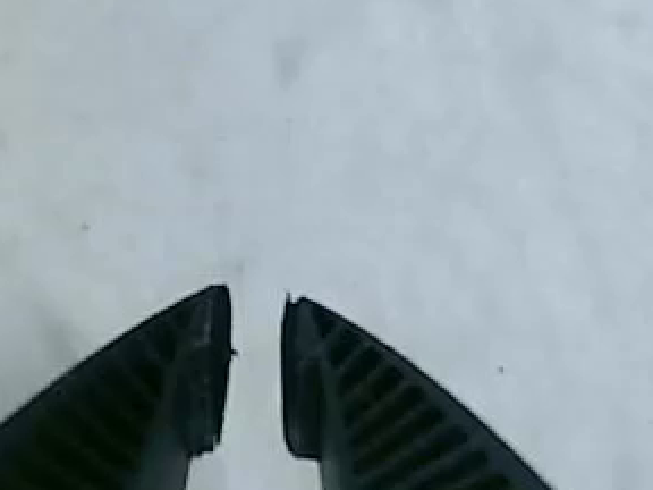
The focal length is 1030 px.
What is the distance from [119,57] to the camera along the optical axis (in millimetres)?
206

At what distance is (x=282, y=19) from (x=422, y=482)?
0.131 metres

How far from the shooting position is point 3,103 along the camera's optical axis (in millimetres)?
201

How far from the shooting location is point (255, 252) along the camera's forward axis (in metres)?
0.188

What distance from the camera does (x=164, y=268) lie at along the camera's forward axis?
187 mm

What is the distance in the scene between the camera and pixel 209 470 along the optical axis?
0.174m

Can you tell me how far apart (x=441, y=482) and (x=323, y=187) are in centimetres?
9.9

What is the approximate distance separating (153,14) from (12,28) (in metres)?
0.029

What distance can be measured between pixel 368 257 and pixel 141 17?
0.231ft

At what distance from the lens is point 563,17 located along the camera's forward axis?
0.698ft

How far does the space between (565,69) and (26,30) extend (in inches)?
4.34

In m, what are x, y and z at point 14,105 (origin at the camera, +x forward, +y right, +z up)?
(0.201, -0.062, 0.028)

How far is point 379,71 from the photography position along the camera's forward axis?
0.206m

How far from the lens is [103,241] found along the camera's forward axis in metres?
0.189

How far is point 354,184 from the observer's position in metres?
0.198

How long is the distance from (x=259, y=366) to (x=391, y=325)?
2.5 centimetres

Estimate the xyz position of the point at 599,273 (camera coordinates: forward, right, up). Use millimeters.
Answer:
(189, 49, -5)

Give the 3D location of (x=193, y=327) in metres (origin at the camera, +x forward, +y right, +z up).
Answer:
(0.131, -0.017, -0.011)
